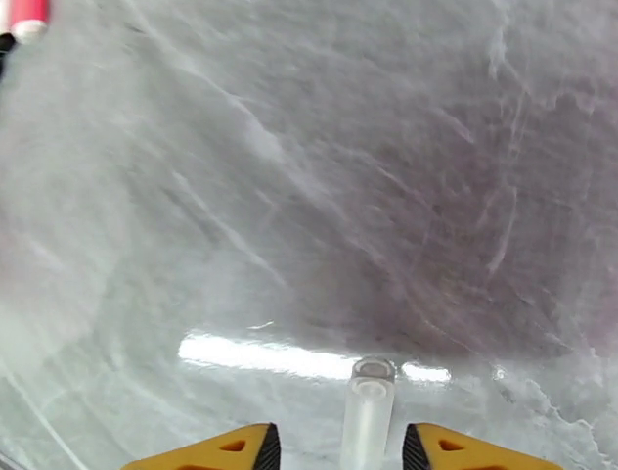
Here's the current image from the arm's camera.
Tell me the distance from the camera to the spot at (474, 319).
121 mm
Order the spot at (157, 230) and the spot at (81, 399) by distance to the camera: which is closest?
The spot at (157, 230)
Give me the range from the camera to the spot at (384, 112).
116 mm
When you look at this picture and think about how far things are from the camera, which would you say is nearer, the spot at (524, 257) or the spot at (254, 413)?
The spot at (524, 257)
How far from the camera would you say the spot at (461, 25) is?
107 mm
